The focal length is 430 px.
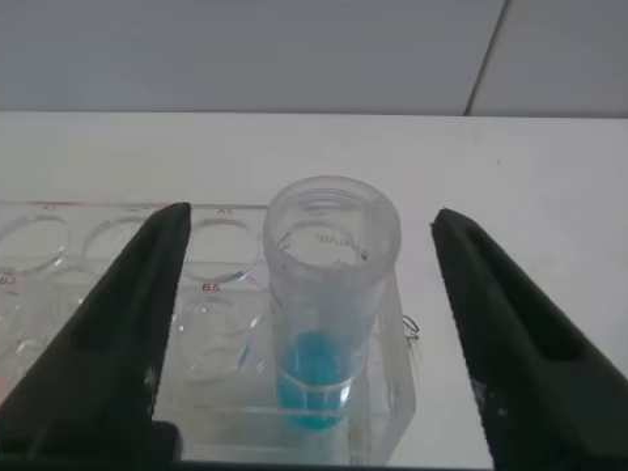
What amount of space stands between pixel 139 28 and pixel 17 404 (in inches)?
11.81

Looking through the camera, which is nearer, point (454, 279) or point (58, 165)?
point (454, 279)

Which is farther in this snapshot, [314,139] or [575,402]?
[314,139]

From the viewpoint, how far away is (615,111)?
13.81 inches

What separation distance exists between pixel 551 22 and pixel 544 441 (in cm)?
31.2

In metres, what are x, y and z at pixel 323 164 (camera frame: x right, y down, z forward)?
(0.006, -0.050, 0.304)

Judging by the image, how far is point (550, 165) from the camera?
315 mm

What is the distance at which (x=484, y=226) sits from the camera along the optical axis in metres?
0.272

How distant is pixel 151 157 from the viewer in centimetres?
30.0

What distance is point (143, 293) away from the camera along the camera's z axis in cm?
8.3

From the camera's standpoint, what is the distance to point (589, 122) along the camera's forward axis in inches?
13.85

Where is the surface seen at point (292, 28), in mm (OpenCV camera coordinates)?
(-16, -144, 296)

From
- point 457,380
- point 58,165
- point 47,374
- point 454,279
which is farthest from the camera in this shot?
point 58,165

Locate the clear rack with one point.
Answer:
(54, 249)

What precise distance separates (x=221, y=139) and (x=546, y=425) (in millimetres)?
290

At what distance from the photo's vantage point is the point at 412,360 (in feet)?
0.688

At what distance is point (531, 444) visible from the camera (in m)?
0.074

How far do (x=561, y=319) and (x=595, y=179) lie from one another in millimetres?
271
